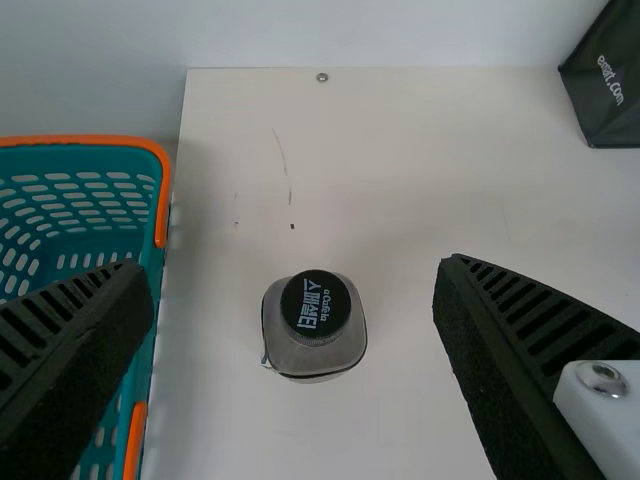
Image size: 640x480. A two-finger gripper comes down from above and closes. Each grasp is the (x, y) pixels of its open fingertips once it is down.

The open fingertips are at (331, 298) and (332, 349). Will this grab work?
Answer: No

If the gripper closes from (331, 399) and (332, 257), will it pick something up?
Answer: Yes

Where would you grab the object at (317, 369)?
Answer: [[307, 259], [317, 394]]

